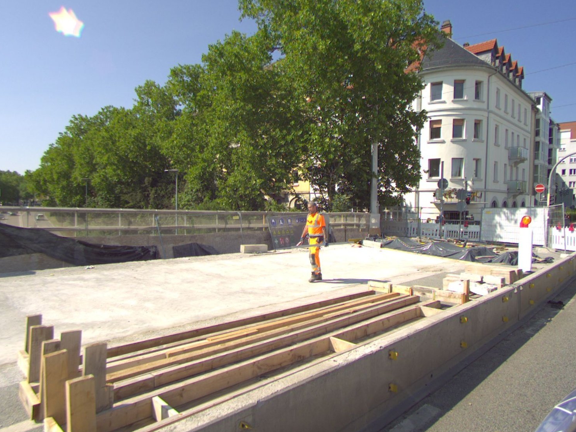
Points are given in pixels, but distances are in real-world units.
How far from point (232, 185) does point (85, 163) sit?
39958 mm

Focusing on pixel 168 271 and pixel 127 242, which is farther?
pixel 127 242

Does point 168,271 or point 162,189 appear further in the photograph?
point 162,189

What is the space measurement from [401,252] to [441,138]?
965 inches

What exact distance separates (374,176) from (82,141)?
161ft

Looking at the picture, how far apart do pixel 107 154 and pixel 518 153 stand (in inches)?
1668

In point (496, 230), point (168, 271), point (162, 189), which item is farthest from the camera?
point (162, 189)

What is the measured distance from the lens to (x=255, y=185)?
2193 cm

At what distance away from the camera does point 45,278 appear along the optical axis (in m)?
7.58

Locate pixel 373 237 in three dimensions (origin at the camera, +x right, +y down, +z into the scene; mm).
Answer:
(4109, 1002, 19261)

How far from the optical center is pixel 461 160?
40.0 metres

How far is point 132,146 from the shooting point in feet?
126

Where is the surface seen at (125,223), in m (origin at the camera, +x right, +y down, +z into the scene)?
(-4.83, 0.22, 11.12)

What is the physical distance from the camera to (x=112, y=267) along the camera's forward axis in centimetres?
935

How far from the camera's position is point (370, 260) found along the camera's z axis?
12.8 meters

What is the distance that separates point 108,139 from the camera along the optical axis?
39305mm

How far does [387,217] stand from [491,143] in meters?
18.5

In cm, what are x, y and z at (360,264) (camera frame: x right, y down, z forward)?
(216, 141, 1197)

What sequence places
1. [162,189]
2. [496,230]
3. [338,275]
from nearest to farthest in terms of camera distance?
1. [338,275]
2. [496,230]
3. [162,189]

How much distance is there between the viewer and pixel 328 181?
22383 mm

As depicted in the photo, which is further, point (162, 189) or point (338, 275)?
point (162, 189)

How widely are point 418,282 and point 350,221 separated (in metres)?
11.9

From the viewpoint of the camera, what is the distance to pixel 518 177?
4446 centimetres
